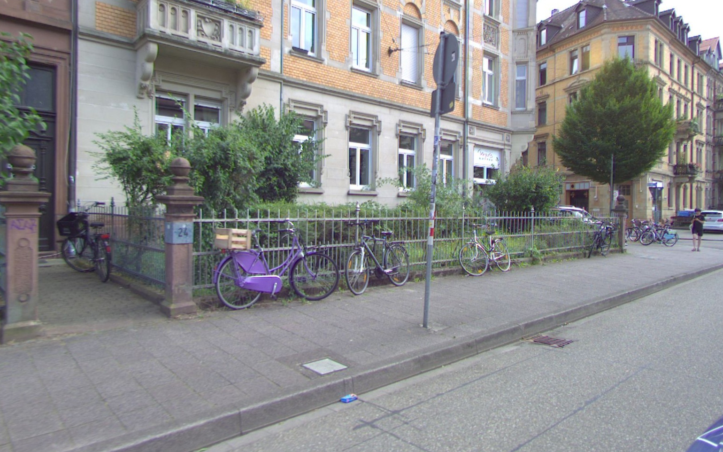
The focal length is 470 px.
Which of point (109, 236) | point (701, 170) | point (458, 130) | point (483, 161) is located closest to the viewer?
point (109, 236)

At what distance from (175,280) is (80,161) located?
6259 millimetres

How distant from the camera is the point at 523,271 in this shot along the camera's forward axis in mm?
10180

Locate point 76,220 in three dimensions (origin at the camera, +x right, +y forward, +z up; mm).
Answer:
(-4901, 7766, 88)

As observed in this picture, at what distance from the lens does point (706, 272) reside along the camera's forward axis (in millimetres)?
12488

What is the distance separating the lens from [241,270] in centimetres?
597

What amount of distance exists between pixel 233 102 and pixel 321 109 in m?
3.23

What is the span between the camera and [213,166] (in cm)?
669

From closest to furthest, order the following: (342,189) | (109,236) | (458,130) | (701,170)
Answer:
(109,236) < (342,189) < (458,130) < (701,170)

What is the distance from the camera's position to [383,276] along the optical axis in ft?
26.5

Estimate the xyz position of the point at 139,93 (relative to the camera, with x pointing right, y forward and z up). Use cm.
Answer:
(-525, 1066, 302)

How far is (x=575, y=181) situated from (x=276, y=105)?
33230 millimetres

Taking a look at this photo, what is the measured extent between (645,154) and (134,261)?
76.4ft

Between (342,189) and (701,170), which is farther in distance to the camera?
(701,170)

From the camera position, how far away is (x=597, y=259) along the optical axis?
42.2 ft

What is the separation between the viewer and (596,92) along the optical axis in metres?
23.9

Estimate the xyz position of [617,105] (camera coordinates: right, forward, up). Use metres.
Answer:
(12.16, 22.70, 5.55)

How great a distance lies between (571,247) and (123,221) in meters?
11.7

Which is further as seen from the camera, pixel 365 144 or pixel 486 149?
pixel 486 149

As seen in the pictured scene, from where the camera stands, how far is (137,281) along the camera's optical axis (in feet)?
22.0

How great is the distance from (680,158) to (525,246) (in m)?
38.4

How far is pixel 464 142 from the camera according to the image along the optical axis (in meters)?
19.7

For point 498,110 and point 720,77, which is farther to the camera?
point 720,77
